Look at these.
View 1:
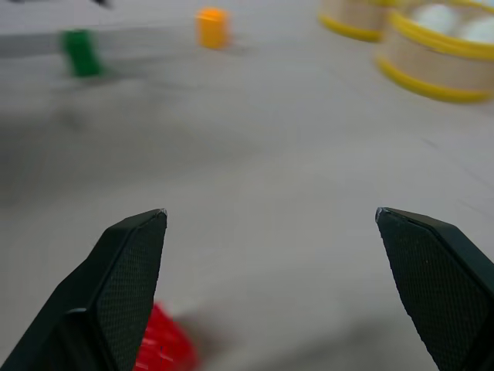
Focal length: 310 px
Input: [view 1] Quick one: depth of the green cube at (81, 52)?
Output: Looks like 31.7cm.
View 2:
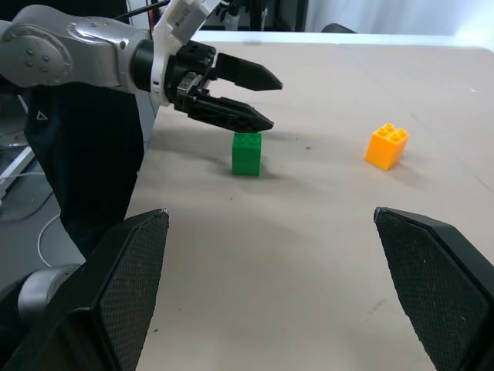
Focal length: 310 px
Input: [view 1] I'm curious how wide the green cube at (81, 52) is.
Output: Around 2.9cm across.
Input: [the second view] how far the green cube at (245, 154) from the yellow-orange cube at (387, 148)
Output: Roughly 15.7cm in a straight line.
